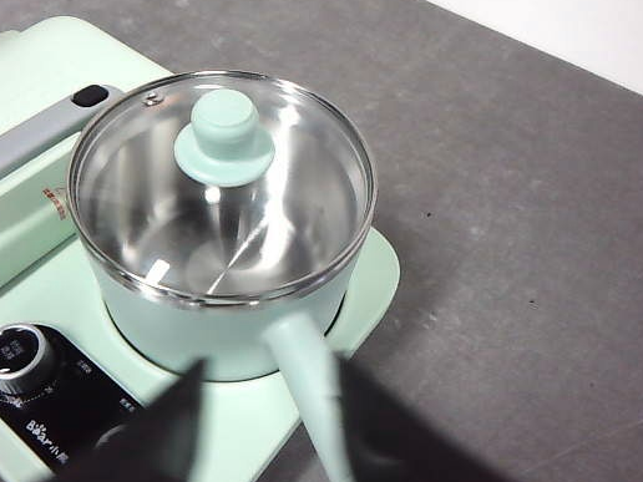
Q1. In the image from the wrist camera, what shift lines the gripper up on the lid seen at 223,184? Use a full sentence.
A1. You point straight at the lid seen at 223,184 after moving 2.2 centimetres to the left and 0.0 centimetres up.

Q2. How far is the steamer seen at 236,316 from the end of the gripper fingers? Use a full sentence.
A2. Right now, the steamer seen at 236,316 is 13.3 centimetres from the gripper tips.

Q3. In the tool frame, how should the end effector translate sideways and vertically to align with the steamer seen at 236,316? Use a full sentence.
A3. To line the gripper up with the steamer seen at 236,316 in its own frame, it should move 1.6 centimetres to the left and 5.3 centimetres down.

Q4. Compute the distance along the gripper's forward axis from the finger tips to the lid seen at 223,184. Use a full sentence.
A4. Counting only the direction the gripper points, the lid seen at 223,184 is ahead of the jaw tips by 15.1 centimetres.

